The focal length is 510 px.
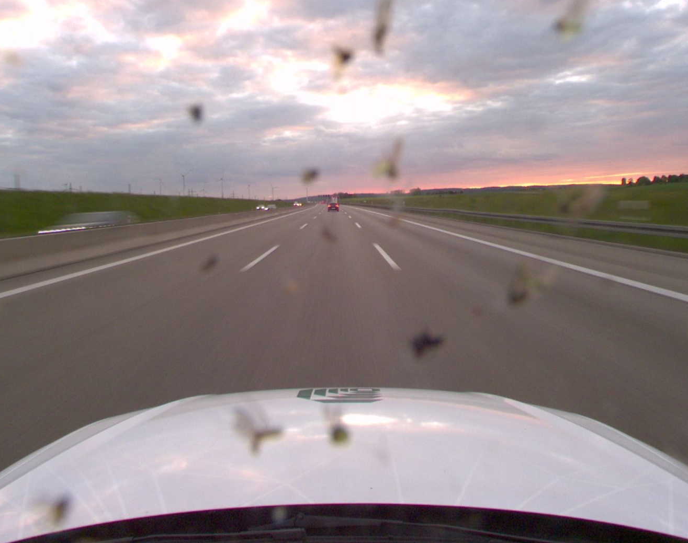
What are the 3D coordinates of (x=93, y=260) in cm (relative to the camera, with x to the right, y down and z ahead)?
(-702, -33, 1415)

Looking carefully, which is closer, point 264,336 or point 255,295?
point 264,336

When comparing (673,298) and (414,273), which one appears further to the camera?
(414,273)

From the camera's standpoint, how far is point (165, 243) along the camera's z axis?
19.7 meters

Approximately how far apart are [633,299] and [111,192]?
265 ft

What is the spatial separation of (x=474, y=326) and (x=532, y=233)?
57.1 feet

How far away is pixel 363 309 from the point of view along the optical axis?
7.36m

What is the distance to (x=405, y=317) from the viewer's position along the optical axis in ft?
22.4

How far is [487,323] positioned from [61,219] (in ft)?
184

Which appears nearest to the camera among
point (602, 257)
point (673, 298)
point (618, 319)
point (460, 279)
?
point (618, 319)

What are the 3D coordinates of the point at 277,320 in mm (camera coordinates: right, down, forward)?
(-881, 607, 6797)

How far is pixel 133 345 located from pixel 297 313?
226 cm

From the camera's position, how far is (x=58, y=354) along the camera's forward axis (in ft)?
17.7

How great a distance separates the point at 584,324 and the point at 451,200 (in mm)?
50567

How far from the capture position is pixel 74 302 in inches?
321

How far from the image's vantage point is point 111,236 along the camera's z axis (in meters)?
15.6

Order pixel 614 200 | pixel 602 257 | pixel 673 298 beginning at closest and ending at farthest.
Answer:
pixel 673 298 → pixel 602 257 → pixel 614 200

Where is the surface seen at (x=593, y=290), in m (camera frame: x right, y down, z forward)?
(4.09, 0.27, 8.60)

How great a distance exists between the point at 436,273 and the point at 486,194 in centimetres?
3414

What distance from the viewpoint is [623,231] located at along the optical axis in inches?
612

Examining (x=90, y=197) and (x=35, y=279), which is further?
(x=90, y=197)

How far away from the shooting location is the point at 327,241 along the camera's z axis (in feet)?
66.5

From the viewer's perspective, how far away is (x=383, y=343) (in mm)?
5616
